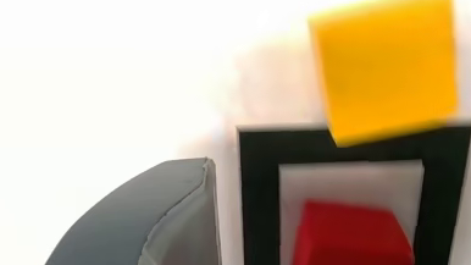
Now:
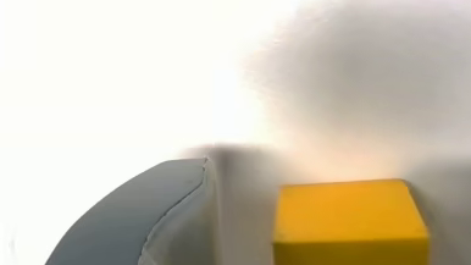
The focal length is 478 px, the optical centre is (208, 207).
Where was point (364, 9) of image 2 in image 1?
out of view
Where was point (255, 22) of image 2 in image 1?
out of view
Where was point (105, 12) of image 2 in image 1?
out of view
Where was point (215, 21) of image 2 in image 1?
out of view
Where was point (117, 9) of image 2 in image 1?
out of view
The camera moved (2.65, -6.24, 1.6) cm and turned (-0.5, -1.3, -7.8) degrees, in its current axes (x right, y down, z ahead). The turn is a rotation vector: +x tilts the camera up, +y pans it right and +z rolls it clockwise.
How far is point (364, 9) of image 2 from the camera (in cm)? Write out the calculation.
In image 1: out of view, so can't triangulate
Estimated depth ≈ 13.6 cm
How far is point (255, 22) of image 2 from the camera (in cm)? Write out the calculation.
In image 1: out of view, so can't triangulate
Estimated depth ≈ 14.3 cm
